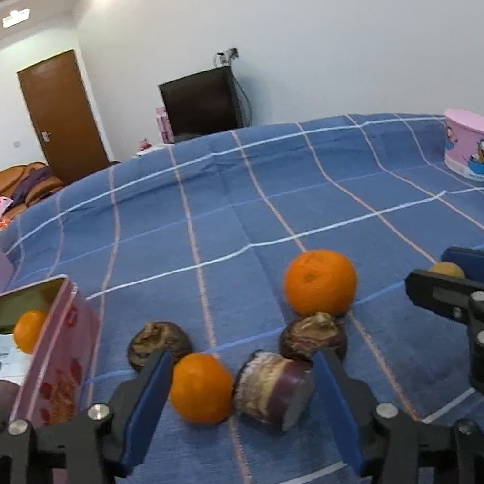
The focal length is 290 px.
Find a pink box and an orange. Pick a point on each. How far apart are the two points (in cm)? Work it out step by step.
Pink box: at (474, 137), depth ≈ 25.5 cm
Orange: at (320, 279), depth ≈ 16.1 cm
Offset in the image plane ≈ 31.8 cm
Depth offset = 25.5 − 16.1 = 9.4 cm
Distance = √(offset in the image plane² + depth offset²) = √(31.8² + 9.4²) = 33.2 cm
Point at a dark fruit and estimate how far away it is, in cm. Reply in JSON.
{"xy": [159, 336], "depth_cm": 16.5}
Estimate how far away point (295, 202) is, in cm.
30.0
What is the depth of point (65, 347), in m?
0.16
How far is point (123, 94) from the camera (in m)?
2.48
